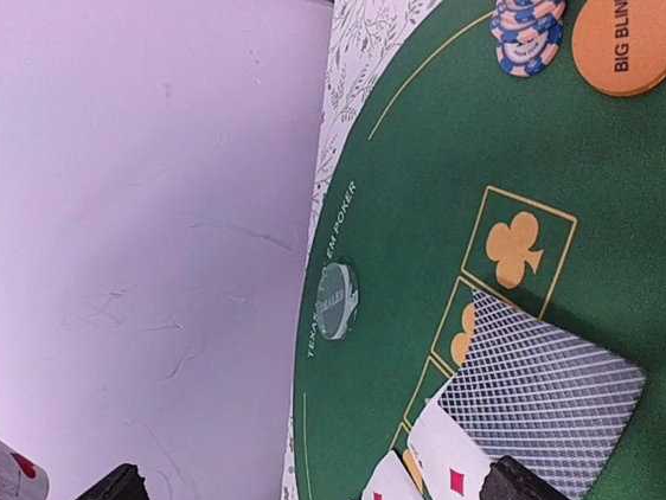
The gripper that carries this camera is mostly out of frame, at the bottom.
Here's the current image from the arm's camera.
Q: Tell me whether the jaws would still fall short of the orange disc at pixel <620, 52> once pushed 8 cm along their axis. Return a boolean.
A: false
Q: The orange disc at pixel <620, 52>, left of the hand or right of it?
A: That's right.
